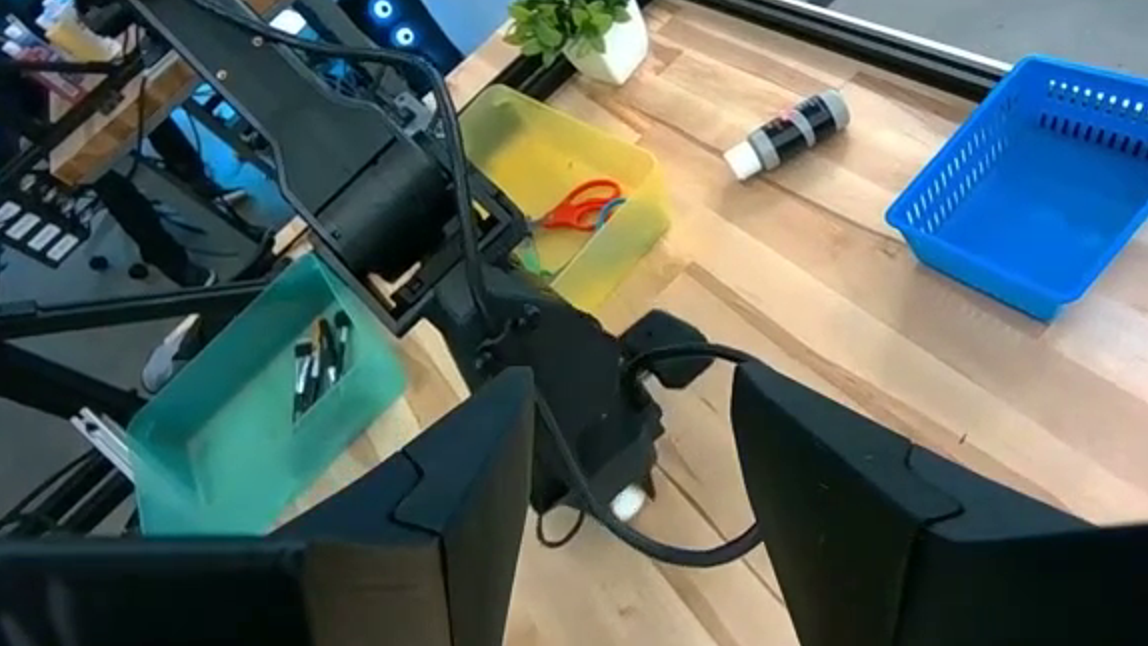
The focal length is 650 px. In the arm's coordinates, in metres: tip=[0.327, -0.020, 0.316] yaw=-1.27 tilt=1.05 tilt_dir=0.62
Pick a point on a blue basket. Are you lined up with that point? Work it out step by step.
Blue basket: at (1021, 211)
Spot straight below the gripper: (900, 632)
Gap right in the image ≈ 0.138 m
Gap up in the image ≈ 0.241 m
Image right, in the arm's axes = (cos(yaw), sin(yaw)) = (cos(-1.27), sin(-1.27)) = (0.296, -0.955)
Image up, in the arm's axes = (-sin(yaw), cos(yaw)) = (0.955, 0.296)
Move = gap right × image right + gap up × image up = 0.138 × (0.296, -0.955) + 0.241 × (0.955, 0.296) = (0.271, -0.060) m
Goal = tip + move = (0.327, -0.020) + (0.271, -0.060) = (0.598, -0.080) m
Distance to move = √(0.271² + (-0.060)²) = 0.278 m
Lined up (within 0.02 m)? 0.278 ≥ 0.02, so no
